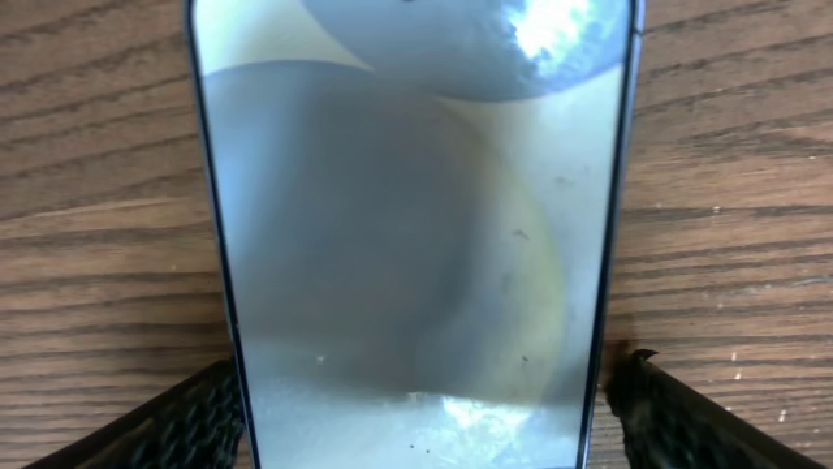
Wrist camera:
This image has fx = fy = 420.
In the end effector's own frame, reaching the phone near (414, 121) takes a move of 0.0 cm to the right, 5.8 cm up and 0.3 cm forward.
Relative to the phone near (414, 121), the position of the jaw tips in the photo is lower.
